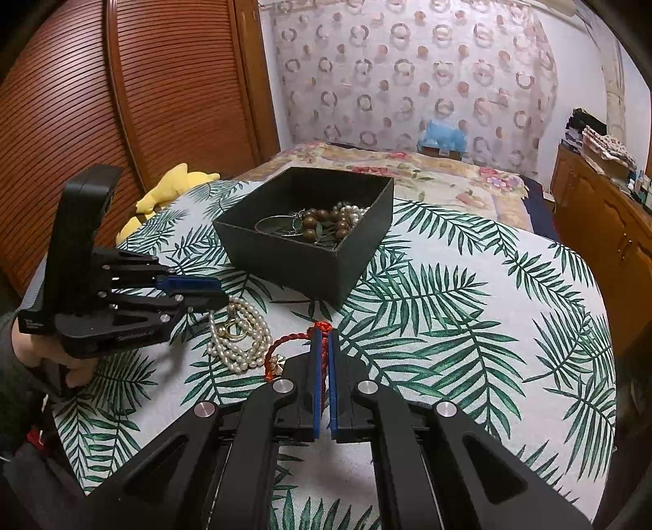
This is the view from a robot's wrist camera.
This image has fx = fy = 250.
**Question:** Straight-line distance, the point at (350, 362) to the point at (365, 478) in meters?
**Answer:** The distance of the point at (350, 362) from the point at (365, 478) is about 0.081 metres.

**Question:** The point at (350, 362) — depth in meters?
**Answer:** The camera is separated from the point at (350, 362) by 0.095 metres.

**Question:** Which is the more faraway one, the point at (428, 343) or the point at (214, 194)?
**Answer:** Depth comparison of the point at (428, 343) and the point at (214, 194): the farther is the point at (214, 194).

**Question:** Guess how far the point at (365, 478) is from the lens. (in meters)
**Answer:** The depth of the point at (365, 478) is 0.106 metres.

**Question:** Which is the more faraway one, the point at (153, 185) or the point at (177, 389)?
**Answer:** For the point at (153, 185) versus the point at (177, 389), the deeper object is the point at (153, 185).

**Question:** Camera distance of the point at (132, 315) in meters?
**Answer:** Relative to the camera, the point at (132, 315) sits at a depth of 0.125 metres.

